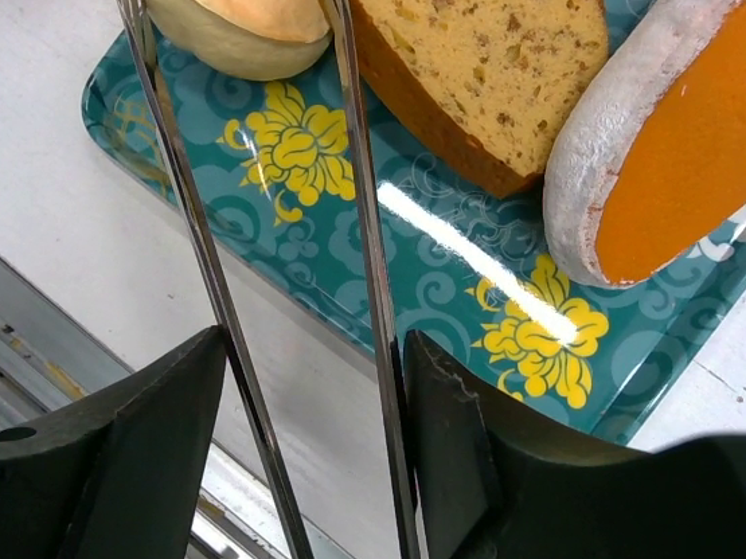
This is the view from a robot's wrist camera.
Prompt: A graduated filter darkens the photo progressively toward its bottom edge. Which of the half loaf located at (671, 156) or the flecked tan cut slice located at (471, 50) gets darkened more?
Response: the half loaf

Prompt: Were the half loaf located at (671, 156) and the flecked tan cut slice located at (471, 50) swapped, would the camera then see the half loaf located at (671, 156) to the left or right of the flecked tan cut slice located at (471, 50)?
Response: left

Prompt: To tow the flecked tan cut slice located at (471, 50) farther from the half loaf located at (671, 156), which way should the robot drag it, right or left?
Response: left

